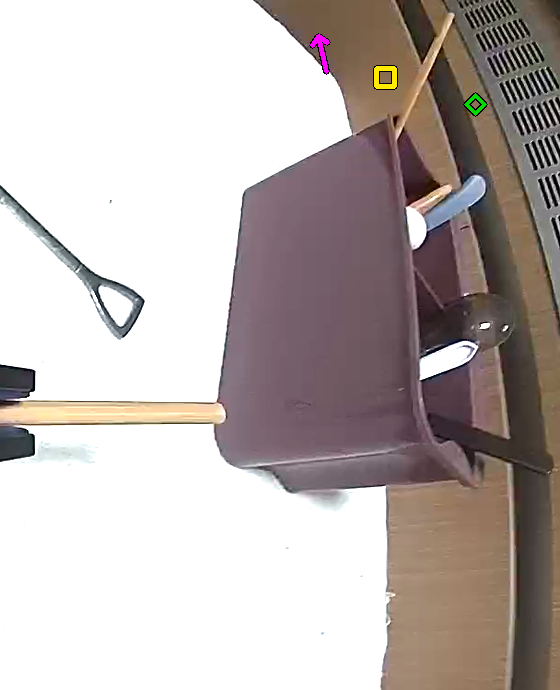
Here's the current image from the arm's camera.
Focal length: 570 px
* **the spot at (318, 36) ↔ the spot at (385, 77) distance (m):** 0.140
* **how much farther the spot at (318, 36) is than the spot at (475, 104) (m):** 0.155
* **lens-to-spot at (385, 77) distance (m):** 0.542
